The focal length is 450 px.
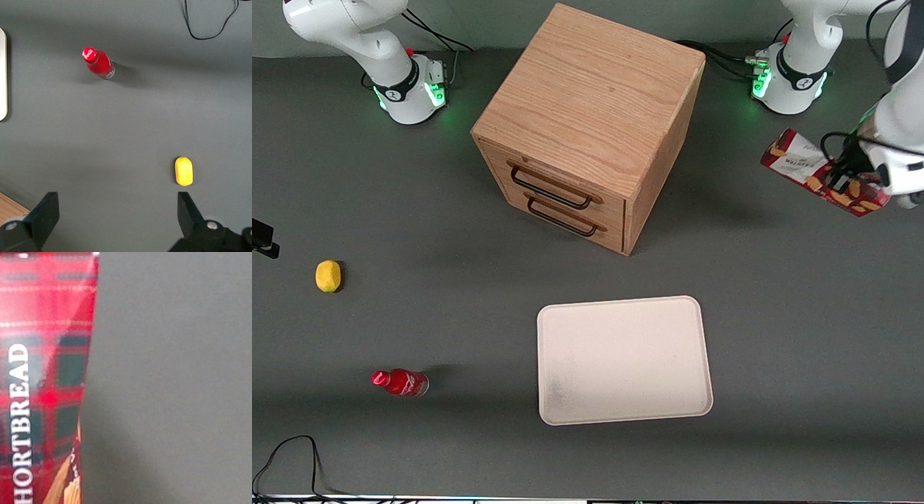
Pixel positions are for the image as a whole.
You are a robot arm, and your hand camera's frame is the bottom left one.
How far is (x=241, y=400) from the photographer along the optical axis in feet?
1.57

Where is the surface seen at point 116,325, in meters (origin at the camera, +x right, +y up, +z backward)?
(-0.011, 0.055, -0.471)

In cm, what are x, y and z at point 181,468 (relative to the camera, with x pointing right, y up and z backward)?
(5.8, -9.7, -49.8)

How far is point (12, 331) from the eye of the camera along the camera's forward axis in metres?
0.09

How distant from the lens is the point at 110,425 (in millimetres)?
494

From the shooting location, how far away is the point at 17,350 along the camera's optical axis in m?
0.10

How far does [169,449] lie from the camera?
49.5 centimetres

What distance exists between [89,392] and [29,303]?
39.6 centimetres

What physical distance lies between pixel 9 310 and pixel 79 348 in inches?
0.72

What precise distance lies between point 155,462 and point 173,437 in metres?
0.03

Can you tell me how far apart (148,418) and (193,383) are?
0.06 meters

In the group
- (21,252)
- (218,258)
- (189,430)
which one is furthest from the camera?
(189,430)

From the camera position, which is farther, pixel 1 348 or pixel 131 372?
pixel 131 372

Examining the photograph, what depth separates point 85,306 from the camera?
10.1 centimetres

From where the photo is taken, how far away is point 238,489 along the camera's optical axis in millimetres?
499

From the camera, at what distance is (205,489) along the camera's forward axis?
1.645 ft

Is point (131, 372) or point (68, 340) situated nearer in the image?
point (68, 340)

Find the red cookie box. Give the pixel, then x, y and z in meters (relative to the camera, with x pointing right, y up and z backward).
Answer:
[22,414], at (-0.023, -0.008, -0.098)
